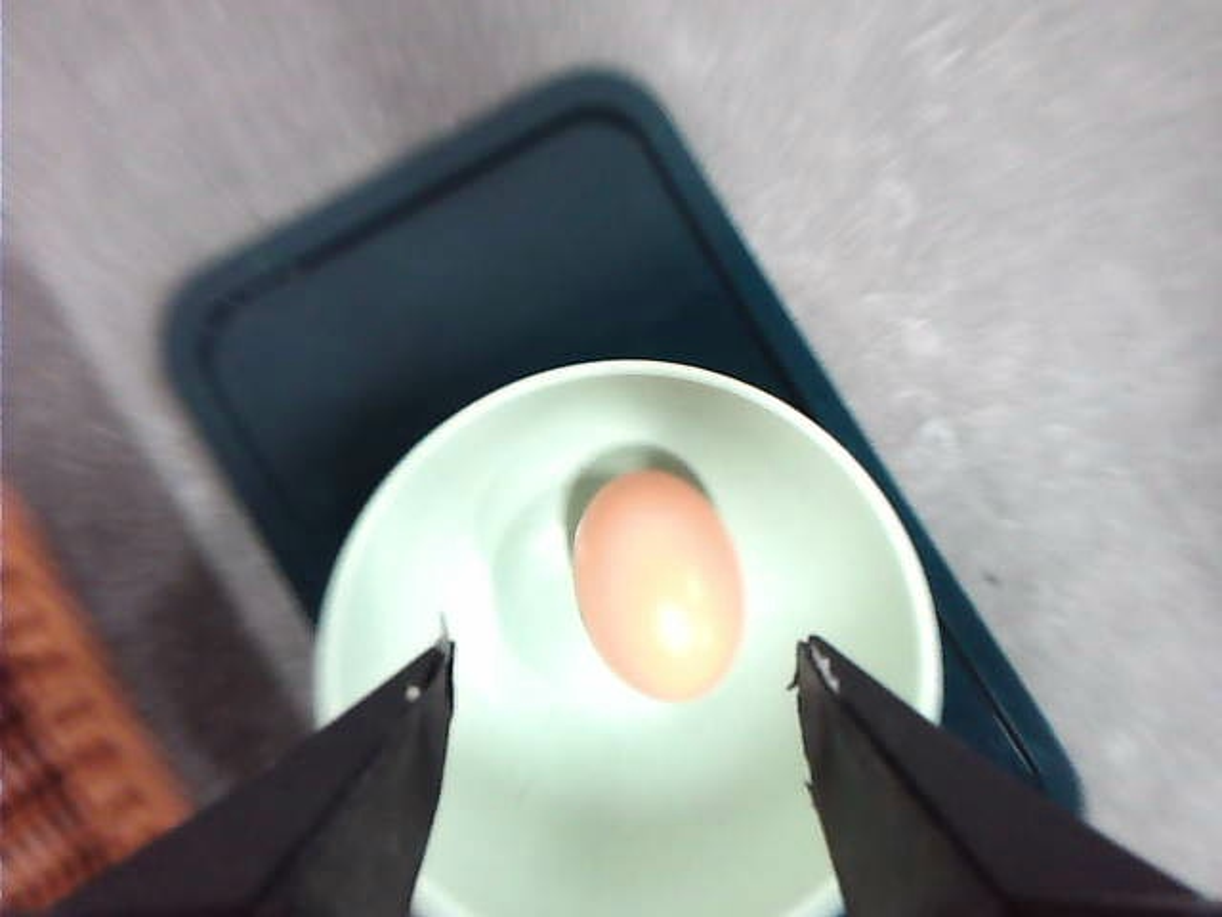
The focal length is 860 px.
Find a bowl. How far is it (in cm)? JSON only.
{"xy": [596, 801], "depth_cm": 23.8}
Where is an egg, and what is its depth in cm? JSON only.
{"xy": [655, 562], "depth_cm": 23.7}
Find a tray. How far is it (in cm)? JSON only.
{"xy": [558, 234], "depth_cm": 26.3}
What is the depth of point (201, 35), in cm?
26.9
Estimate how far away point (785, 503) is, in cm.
22.4
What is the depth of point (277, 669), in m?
0.25
